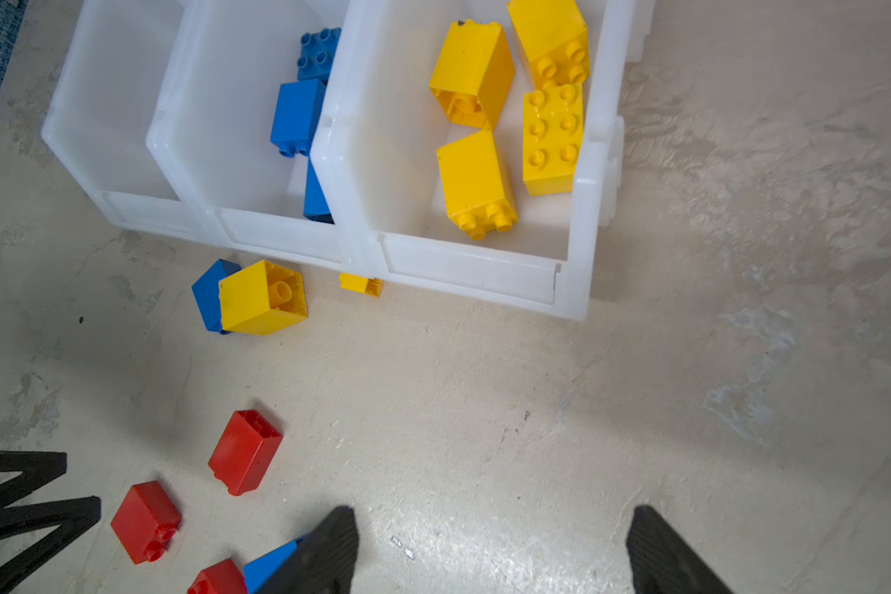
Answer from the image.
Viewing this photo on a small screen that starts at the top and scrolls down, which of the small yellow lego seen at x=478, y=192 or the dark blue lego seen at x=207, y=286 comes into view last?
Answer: the dark blue lego
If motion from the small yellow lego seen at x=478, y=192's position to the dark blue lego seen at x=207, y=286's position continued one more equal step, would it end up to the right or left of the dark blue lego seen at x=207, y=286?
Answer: left
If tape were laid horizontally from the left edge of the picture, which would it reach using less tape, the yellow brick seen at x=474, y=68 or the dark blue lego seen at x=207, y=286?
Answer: the dark blue lego
